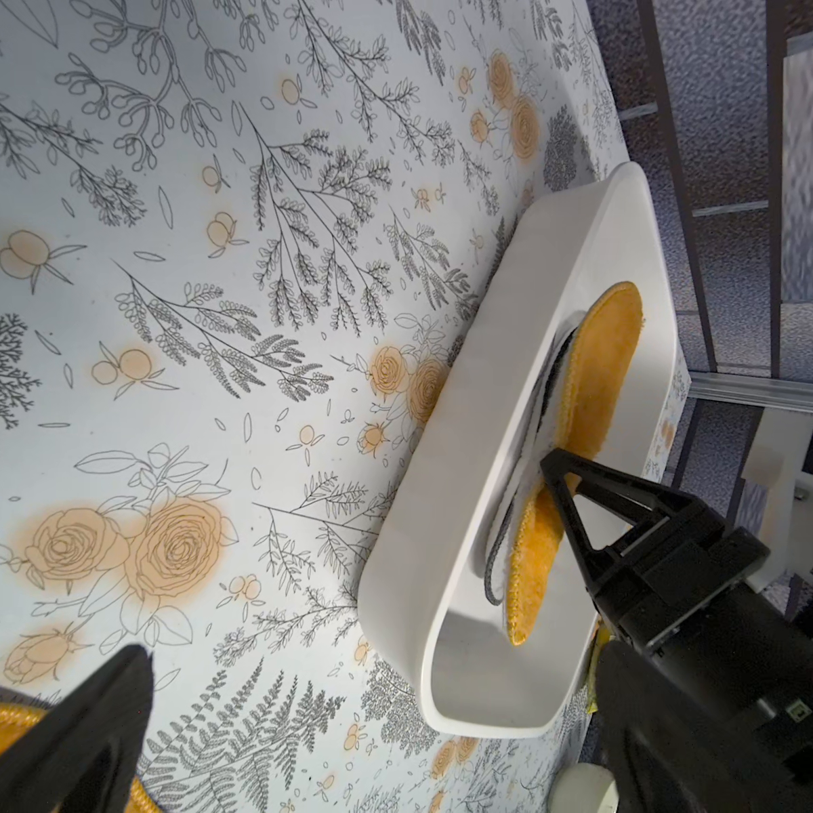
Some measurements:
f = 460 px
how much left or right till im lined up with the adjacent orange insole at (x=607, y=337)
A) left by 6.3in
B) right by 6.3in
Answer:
B)
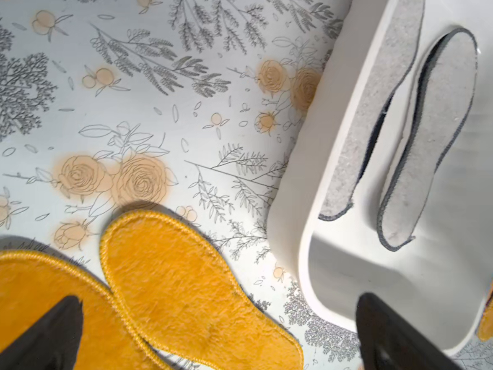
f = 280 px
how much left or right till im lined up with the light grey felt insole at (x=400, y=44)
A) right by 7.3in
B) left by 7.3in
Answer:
A)
